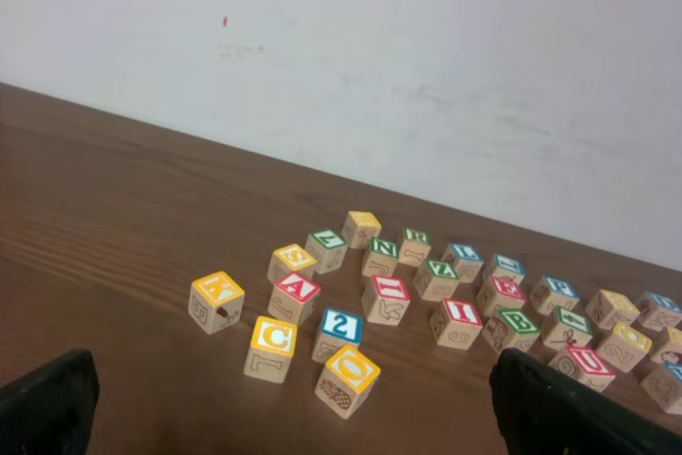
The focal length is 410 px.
**If the small pale wooden cube located at column 455, row 321 were moved to the opposite side of the gripper, would it then be to the right of the gripper from the camera's view?**
no

**Which way would a fan aimed from the block located at column 351, row 373 at the small pale wooden cube located at column 455, row 321 push the air, left or right as seen by the camera?**
right

